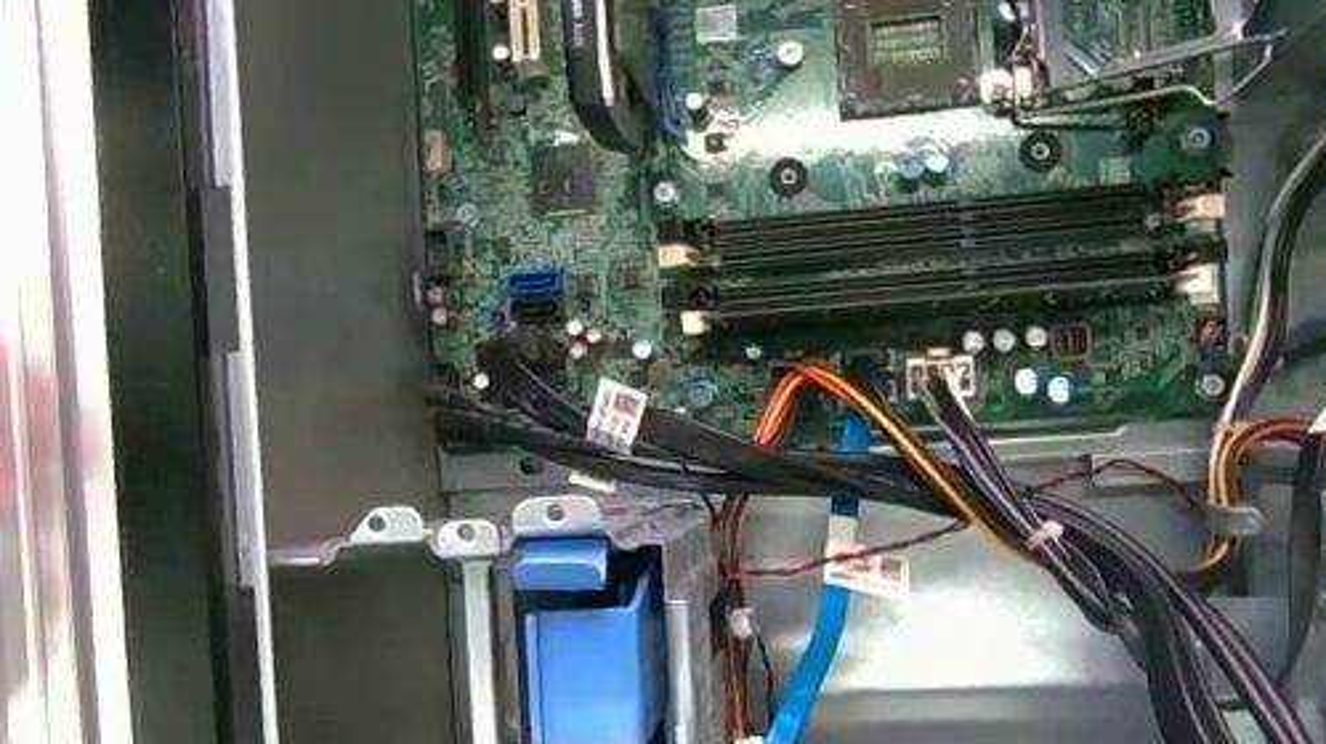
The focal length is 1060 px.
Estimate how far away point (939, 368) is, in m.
0.298
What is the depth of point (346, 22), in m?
0.290
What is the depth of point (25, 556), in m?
0.404
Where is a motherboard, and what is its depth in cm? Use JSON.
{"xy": [838, 86], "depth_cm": 32.6}
